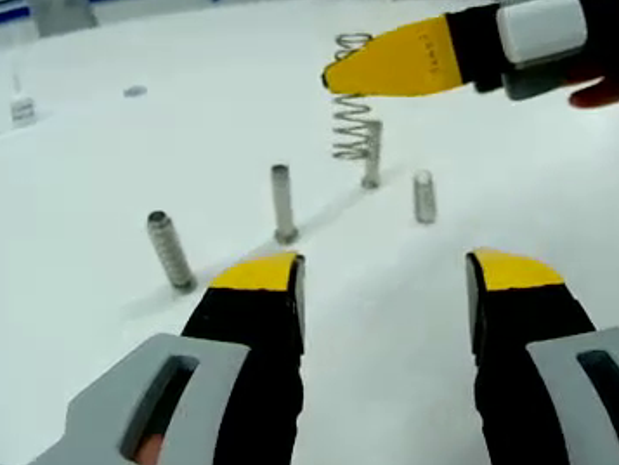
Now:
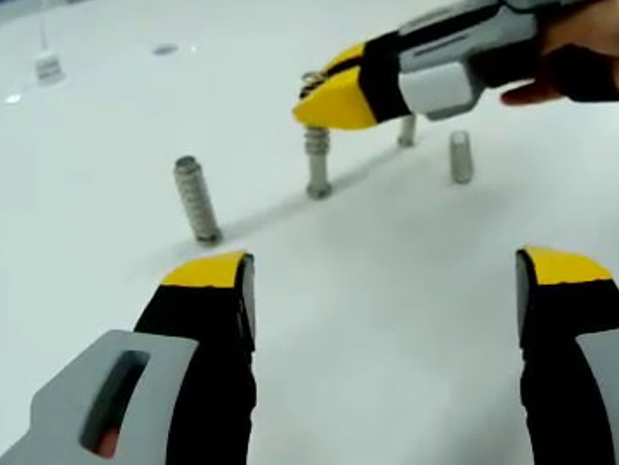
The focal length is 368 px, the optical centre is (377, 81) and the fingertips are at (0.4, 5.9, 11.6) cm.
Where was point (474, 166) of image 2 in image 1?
[438, 206]
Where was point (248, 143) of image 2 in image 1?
[218, 189]
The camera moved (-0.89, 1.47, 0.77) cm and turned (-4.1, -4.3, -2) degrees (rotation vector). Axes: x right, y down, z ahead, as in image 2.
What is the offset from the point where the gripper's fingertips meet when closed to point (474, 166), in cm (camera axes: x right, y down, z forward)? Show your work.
In image 1: (438, 206)
Lens distortion: too large to triangulate
Depth ~ 27.3 cm
Right of the camera ~ 7.5 cm
Down from the camera ~ 6.6 cm
From the fingertips = (right, down, depth) - fingertips = (7.5, 6.6, 27.3) - (0.4, 5.9, 11.6) = (7.1, 0.7, 15.7) cm
Would closing now pinch that exact spot? no
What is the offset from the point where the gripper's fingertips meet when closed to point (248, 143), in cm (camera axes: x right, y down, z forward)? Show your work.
In image 1: (218, 189)
Lens distortion: too large to triangulate
Depth ~ 28.0 cm
Right of the camera ~ -10.4 cm
Down from the camera ~ 5.0 cm
From the fingertips = (right, down, depth) - fingertips = (-10.4, 5.0, 28.0) - (0.4, 5.9, 11.6) = (-10.8, -0.9, 16.4) cm
Would closing now pinch that exact spot? no
